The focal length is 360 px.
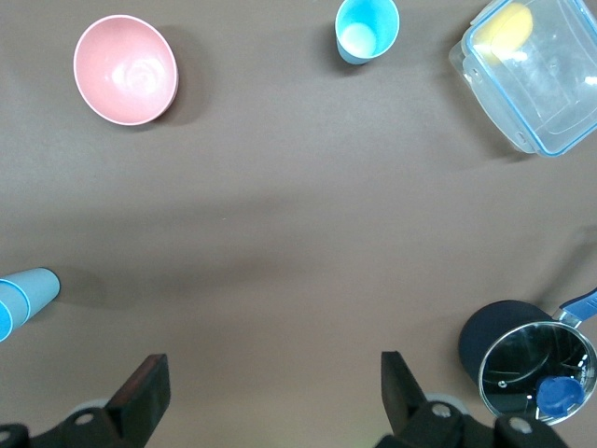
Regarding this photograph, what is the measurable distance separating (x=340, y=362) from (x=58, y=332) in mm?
483

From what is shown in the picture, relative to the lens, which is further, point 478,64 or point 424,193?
point 424,193

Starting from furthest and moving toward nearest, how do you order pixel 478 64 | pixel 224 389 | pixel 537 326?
1. pixel 224 389
2. pixel 537 326
3. pixel 478 64

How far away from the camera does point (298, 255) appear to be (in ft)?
1.885

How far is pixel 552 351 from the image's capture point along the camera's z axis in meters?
0.548

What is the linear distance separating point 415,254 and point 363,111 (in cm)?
23.5

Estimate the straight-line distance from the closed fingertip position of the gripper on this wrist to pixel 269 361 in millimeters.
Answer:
484

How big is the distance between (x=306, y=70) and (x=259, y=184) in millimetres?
179

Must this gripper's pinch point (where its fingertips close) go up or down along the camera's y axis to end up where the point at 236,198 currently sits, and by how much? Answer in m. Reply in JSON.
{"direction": "up", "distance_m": 0.102}

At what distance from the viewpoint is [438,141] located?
536 mm

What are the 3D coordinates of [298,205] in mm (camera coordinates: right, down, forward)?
(-3, -30, 558)

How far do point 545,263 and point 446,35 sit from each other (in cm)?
38.4

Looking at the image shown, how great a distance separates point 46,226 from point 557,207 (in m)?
0.804

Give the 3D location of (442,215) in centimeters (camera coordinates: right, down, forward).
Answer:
(22.0, -1.6, 55.8)

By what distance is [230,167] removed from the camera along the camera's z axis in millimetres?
548

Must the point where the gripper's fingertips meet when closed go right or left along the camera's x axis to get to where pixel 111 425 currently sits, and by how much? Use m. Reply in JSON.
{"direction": "left", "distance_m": 0.043}

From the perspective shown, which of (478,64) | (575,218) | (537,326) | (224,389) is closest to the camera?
(478,64)

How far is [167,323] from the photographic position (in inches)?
23.72

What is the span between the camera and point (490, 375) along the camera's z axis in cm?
54.9

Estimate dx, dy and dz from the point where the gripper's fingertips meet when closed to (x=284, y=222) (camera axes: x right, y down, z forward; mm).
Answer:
(-14, -64, 400)

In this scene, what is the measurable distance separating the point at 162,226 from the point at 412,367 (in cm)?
47.6

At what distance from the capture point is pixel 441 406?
10.4cm

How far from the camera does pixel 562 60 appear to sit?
46.6 centimetres

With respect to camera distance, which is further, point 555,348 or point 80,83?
point 555,348

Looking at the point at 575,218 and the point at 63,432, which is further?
the point at 575,218

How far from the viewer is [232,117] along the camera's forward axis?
0.533m

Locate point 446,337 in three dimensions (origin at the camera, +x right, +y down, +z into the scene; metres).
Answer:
(0.243, 0.187, 0.600)
